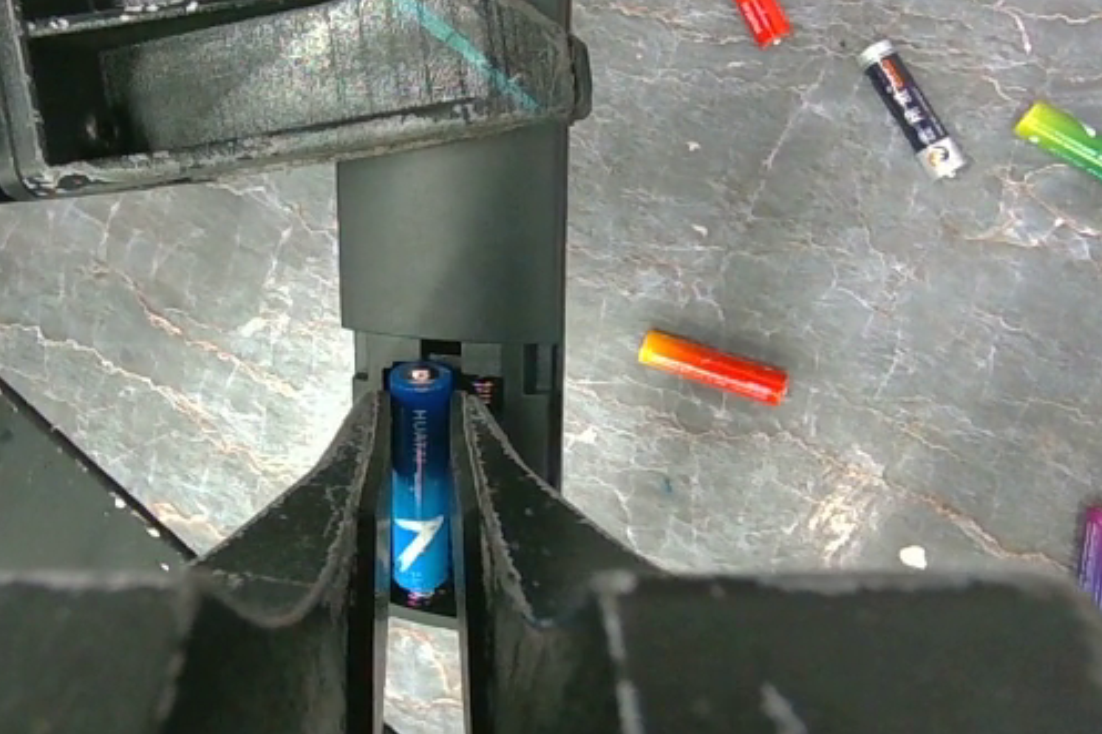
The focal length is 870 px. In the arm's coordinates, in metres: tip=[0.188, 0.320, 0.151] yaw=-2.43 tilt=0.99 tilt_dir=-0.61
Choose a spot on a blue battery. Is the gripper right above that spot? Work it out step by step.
Blue battery: pixel (422, 386)
Spot straight below the gripper: (417, 415)
Offset right in the picture ≈ 0.003 m
Offset up in the picture ≈ 0.005 m
Picture right, in the arm's axes = (cos(yaw), sin(yaw)) = (cos(-2.43), sin(-2.43)) = (-0.757, -0.653)
Picture up, in the arm's axes = (-sin(yaw), cos(yaw)) = (0.653, -0.757)
Move = offset right × picture right + offset up × picture up = 0.003 × (-0.757, -0.653) + 0.005 × (0.653, -0.757) = (0.001, -0.006) m
New position = tip + move = (0.188, 0.320) + (0.001, -0.006) = (0.189, 0.314) m
Distance to move = √(0.001² + (-0.006)²) = 0.006 m
Lined up (within 0.02 m)? 0.006 < 0.02, so yes
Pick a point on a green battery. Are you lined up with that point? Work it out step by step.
Green battery: pixel (1047, 129)
Spot straight below the gripper: (417, 415)
Offset right in the picture ≈ 0.132 m
Offset up in the picture ≈ 0.070 m
Picture right, in the arm's axes = (cos(yaw), sin(yaw)) = (cos(-2.43), sin(-2.43)) = (-0.757, -0.653)
Picture up, in the arm's axes = (-sin(yaw), cos(yaw)) = (0.653, -0.757)
Move = offset right × picture right + offset up × picture up = 0.132 × (-0.757, -0.653) + 0.070 × (0.653, -0.757) = (-0.054, -0.139) m
New position = tip + move = (0.188, 0.320) + (-0.054, -0.139) = (0.134, 0.181) m
Distance to move = √((-0.054)² + (-0.139)²) = 0.149 m
Lined up (within 0.02 m)? 0.149 ≥ 0.02, so no
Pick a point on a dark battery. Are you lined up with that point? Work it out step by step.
Dark battery: pixel (939, 154)
Spot straight below the gripper: (417, 415)
Offset right in the picture ≈ 0.105 m
Offset up in the picture ≈ 0.065 m
Picture right, in the arm's axes = (cos(yaw), sin(yaw)) = (cos(-2.43), sin(-2.43)) = (-0.757, -0.653)
Picture up, in the arm's axes = (-sin(yaw), cos(yaw)) = (0.653, -0.757)
Move = offset right × picture right + offset up × picture up = 0.105 × (-0.757, -0.653) + 0.065 × (0.653, -0.757) = (-0.037, -0.118) m
New position = tip + move = (0.188, 0.320) + (-0.037, -0.118) = (0.151, 0.202) m
Distance to move = √((-0.037)² + (-0.118)²) = 0.124 m
Lined up (within 0.02 m)? 0.124 ≥ 0.02, so no
